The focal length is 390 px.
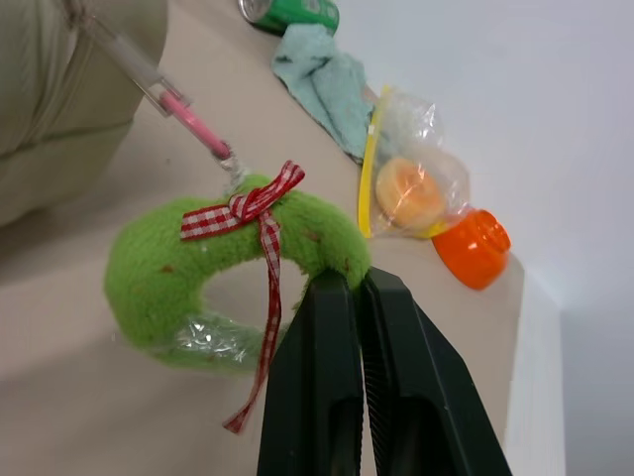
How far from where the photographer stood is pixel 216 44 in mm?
398

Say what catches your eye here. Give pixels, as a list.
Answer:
- green plush keychain (213, 288)

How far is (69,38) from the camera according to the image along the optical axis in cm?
11.4

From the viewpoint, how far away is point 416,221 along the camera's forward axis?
403mm

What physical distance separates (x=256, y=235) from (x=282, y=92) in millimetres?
372

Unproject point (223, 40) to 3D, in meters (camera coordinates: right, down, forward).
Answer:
(-0.094, -0.210, 0.413)

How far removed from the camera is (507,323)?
0.463m

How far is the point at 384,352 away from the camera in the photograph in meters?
0.067

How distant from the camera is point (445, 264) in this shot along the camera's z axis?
0.448 meters

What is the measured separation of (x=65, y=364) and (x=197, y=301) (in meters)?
0.102

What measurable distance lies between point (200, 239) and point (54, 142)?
0.085 meters

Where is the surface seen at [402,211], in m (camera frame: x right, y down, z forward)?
(0.090, -0.027, 0.395)

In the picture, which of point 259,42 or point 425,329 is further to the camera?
point 259,42

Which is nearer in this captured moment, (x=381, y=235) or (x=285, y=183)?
(x=285, y=183)

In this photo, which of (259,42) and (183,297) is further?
(259,42)

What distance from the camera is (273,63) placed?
43.8 cm

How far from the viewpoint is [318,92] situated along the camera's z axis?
44.7 centimetres

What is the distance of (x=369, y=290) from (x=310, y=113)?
1.253 feet
